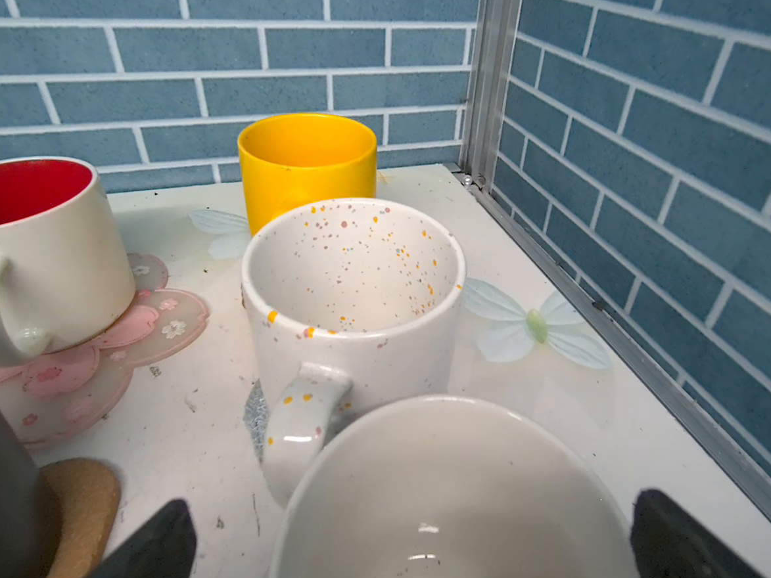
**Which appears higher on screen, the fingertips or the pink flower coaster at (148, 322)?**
the pink flower coaster at (148, 322)

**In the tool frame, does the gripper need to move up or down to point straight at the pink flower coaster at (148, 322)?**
down

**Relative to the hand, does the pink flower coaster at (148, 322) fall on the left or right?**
left

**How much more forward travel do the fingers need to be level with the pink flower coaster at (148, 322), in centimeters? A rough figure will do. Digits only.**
17

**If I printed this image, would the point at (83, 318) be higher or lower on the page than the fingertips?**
higher

